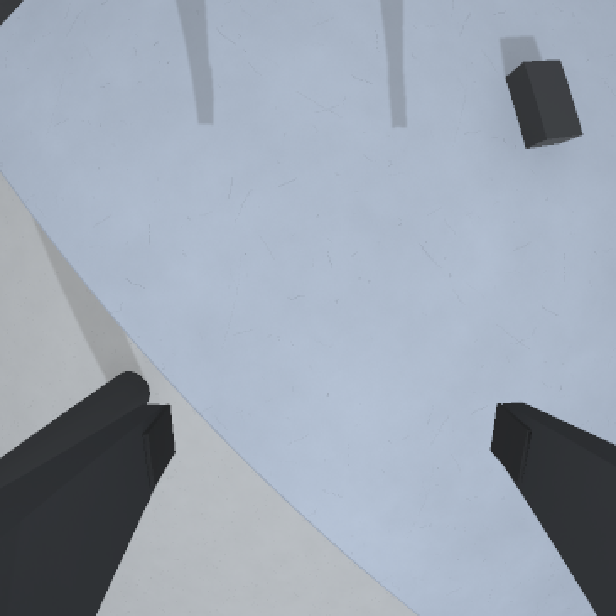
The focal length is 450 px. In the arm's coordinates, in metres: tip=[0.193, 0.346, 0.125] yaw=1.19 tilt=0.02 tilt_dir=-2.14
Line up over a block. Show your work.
Block: pixel (544, 103)
Where the gripper would land: (326, 336)
Gap right in the picture ≈ 0.119 m
Gap up in the picture ≈ 0.134 m
Picture right, in the arm's axes = (cos(yaw), sin(yaw)) = (cos(1.19), sin(1.19)) = (0.372, 0.928)
Picture up, in the arm's axes = (-sin(yaw), cos(yaw)) = (-0.928, 0.372)
Move = gap right × picture right + gap up × picture up = 0.119 × (0.372, 0.928) + 0.134 × (-0.928, 0.372) = (-0.080, 0.160) m
Goal = tip + move = (0.193, 0.346) + (-0.080, 0.160) = (0.113, 0.506) m
Length of the move = √((-0.080)² + 0.160²) = 0.179 m
Lined up already (within 0.02 m)? 0.179 ≥ 0.02, so no
